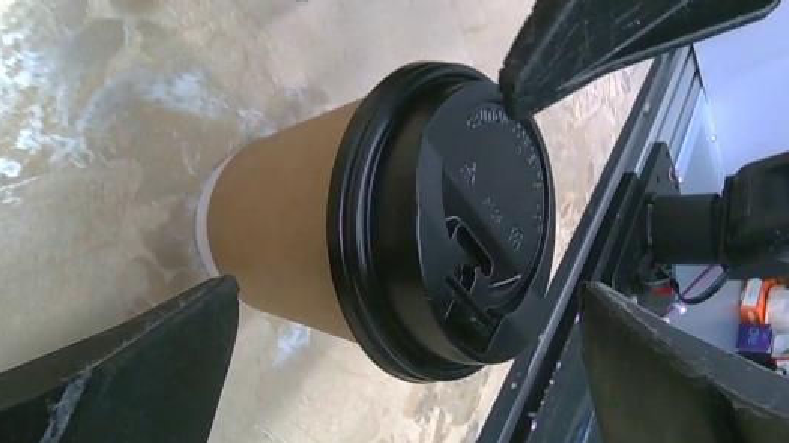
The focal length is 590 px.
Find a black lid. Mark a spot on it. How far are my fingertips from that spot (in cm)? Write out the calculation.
Where the fingertips would meet: at (405, 293), depth ≈ 14.8 cm
Black lid: at (439, 200), depth ≈ 14.2 cm
Forward = object depth - fingertip depth = 14.2 - 14.8 = -0.6 cm
Right of the fingertips ≈ 0.9 cm
Down from the fingertips ≈ -2.4 cm
Straight-line distance = √(forward² + right² + down²) = √((-0.6)² + 0.9² + (-2.4)²) = 2.6 cm
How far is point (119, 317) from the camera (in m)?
0.181
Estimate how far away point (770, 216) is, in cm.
43.0
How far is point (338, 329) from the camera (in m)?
0.157
